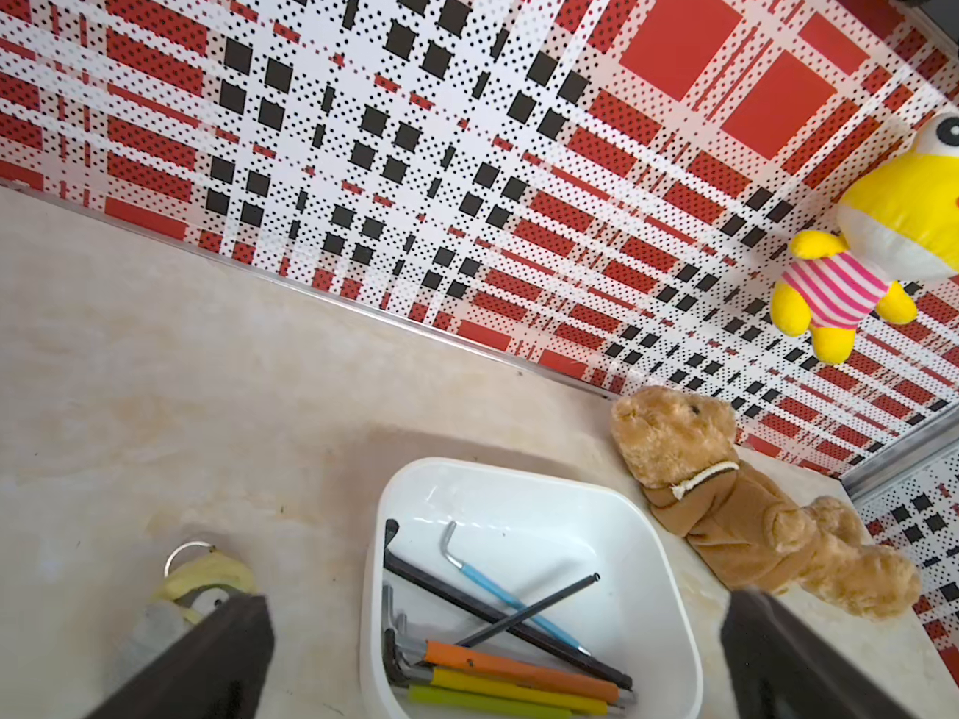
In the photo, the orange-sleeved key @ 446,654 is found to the left of the gripper.
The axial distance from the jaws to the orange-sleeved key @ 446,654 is 14.5 centimetres.
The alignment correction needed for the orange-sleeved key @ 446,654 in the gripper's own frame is 3.2 centimetres to the left and 24.0 centimetres down.
